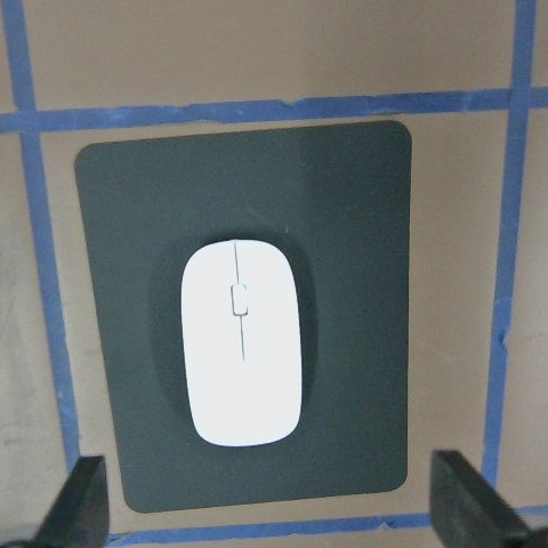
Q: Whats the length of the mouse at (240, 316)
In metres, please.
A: 0.111 m.
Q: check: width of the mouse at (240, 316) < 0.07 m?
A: Yes.
